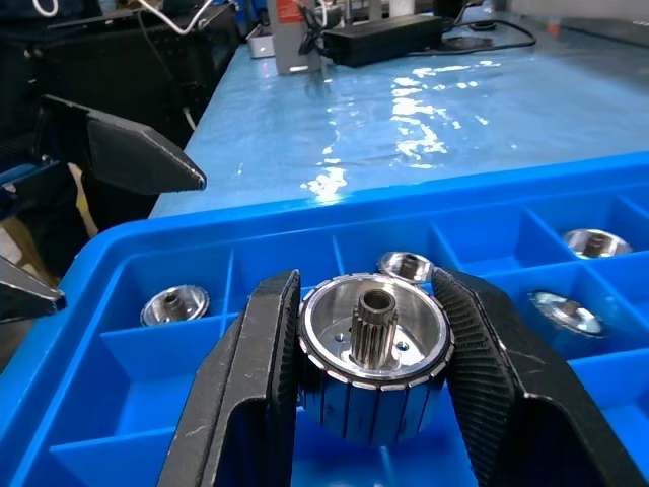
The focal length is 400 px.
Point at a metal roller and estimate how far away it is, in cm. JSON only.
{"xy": [377, 344], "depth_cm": 7.7}
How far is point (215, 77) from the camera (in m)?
0.780
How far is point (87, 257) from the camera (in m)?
0.189
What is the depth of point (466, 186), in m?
0.205
